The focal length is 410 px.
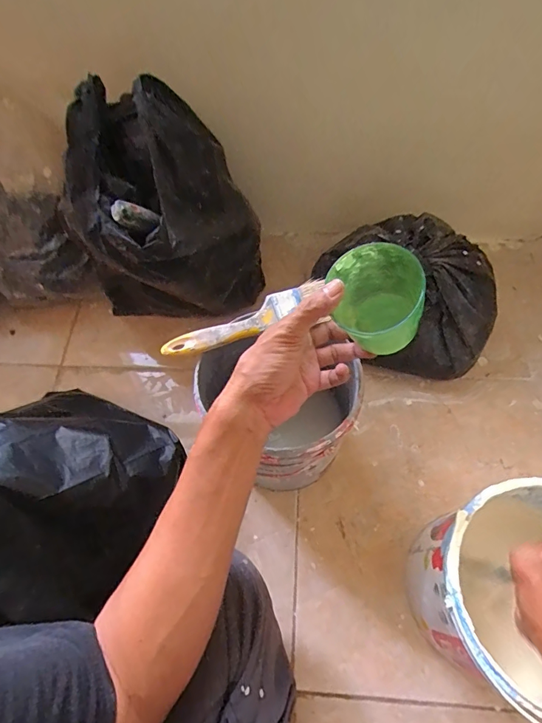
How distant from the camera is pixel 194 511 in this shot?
329mm

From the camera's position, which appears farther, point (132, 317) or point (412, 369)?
point (132, 317)

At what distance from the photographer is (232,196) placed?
0.561 m

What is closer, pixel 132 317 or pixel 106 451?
pixel 106 451

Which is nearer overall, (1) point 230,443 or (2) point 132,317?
(1) point 230,443

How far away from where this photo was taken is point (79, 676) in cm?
28.7

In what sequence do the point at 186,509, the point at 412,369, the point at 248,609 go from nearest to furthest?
the point at 186,509 < the point at 248,609 < the point at 412,369

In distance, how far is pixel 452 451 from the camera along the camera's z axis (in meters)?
0.580

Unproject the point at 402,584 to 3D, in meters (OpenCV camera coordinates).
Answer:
(0.161, 0.274, 0.503)

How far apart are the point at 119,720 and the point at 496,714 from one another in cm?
39.9

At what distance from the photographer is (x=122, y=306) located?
0.694 metres

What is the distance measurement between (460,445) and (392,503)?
0.134 meters

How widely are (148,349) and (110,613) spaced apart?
41.3 centimetres

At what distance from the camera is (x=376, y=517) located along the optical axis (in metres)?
0.543

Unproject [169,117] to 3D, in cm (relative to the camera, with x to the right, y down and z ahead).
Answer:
(-11.6, -28.0, 47.0)

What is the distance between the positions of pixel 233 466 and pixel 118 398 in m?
0.375

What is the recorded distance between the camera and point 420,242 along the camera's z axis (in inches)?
21.75

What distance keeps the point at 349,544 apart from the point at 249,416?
0.982ft

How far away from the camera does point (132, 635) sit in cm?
31.2

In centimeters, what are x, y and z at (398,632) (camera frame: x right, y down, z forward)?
(14.9, 31.8, 48.1)

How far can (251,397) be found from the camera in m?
0.331

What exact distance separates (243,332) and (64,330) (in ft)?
1.294

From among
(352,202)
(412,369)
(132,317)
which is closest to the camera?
(412,369)
